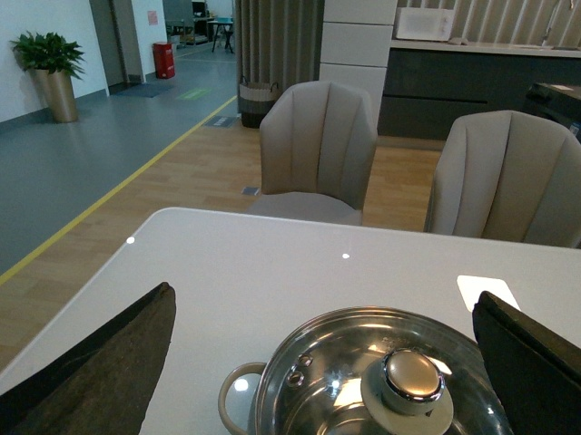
Which one is closer to the lens, the surface at (118, 405) or the chairs at pixel (318, 146), in this image?
For the surface at (118, 405) versus the chairs at pixel (318, 146), closer to the camera is the surface at (118, 405).
Is it the surface at (499, 331) or the surface at (316, 213) that's farther from the camera?
When the surface at (499, 331) and the surface at (316, 213) are compared by camera distance, the farther is the surface at (316, 213).
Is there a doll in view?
nope
Tell me how far into the scene the surface at (141, 411) sits, measured from the camera. I need it in centimeters.
The surface at (141, 411) lies at roughly 8.4 centimeters from the camera.
